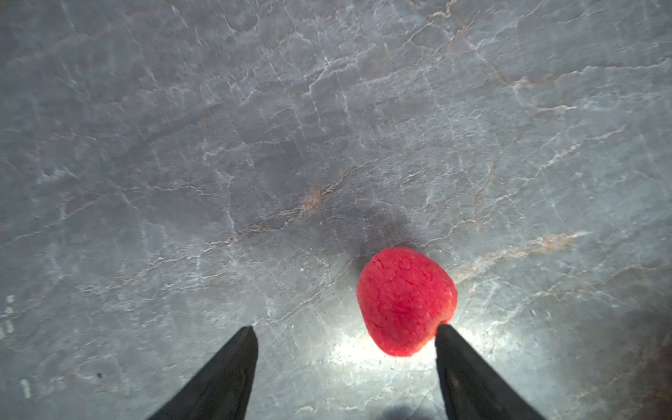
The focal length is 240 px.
- fingertip-to-red fruit located at (x=407, y=293) lateral offset: Right: 35 mm.
- the red fruit located at (x=407, y=293) forward distance from tips along the gripper's axis: 24 mm.
